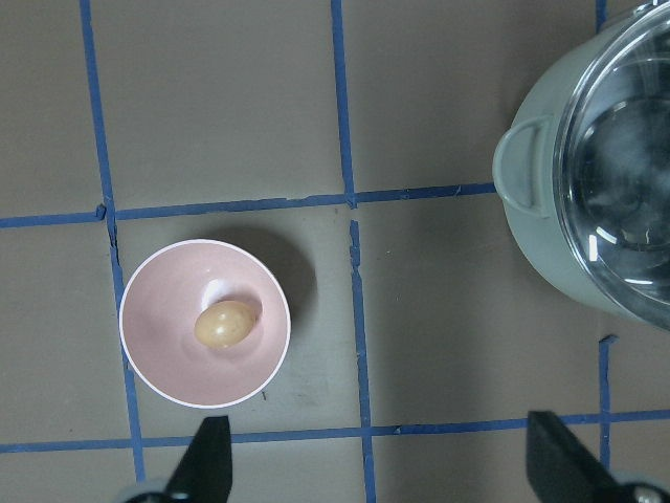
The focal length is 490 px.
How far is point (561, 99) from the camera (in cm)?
33.7
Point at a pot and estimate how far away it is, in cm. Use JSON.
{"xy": [599, 220], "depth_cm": 41.4}
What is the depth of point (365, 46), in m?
0.46
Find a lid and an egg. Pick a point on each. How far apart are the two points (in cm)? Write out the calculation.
Lid: at (612, 157), depth ≈ 41.2 cm
Egg: at (226, 322), depth ≈ 44.9 cm
Gap across the image ≈ 36.6 cm
Depth gap = 44.9 − 41.2 = 3.7 cm
Distance = √(gap across the image² + depth gap²) = √(36.6² + 3.7²) = 36.8 cm
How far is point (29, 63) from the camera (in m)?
0.47
